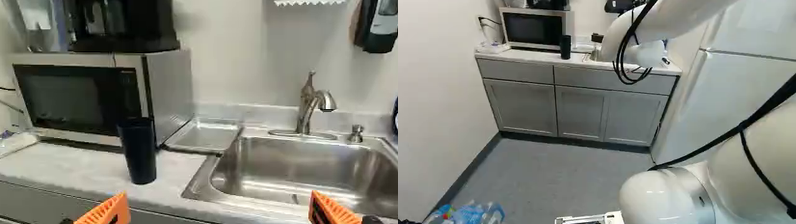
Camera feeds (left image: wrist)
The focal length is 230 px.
The pitcher @ (x=33, y=6) lies at a distance from the counter @ (x=65, y=168) of about 20.1 inches.
In the real world, the longest dimension of the dark cup @ (x=138, y=152) is about 6.9 inches.
In reality, the dark cup @ (x=138, y=152) is 3.1 inches wide.
